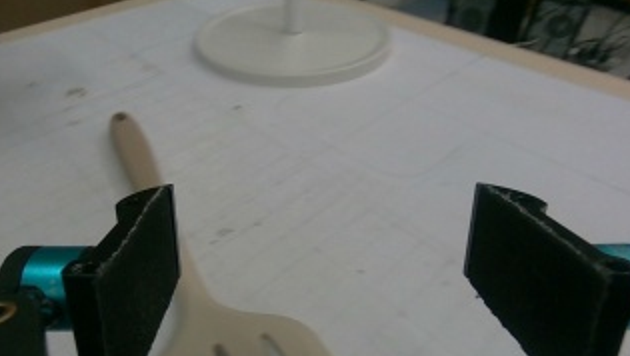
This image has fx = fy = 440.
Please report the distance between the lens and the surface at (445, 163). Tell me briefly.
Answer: 319 mm or so.
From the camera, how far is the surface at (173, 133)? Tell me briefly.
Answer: Around 339 mm.
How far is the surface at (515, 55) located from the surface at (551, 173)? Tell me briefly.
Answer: Around 197 mm.
